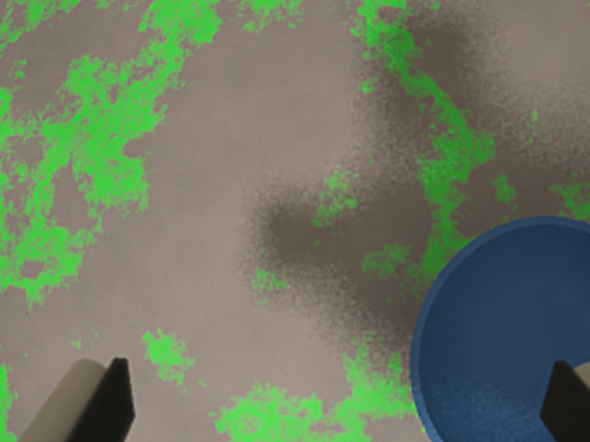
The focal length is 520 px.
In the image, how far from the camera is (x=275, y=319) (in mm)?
190

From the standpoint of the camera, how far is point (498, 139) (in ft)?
0.63

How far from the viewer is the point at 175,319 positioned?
0.641 ft

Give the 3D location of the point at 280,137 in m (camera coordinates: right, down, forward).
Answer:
(-0.006, -0.033, 0.205)

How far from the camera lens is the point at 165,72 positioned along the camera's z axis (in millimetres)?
219

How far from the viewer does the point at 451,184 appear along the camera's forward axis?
191 mm

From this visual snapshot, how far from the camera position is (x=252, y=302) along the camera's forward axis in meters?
0.19

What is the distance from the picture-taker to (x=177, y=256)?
0.20m

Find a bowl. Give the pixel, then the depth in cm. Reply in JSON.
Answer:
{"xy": [515, 341], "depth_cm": 17.2}

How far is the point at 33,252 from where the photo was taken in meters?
0.21

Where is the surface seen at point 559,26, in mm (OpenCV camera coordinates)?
(119, -87, 198)
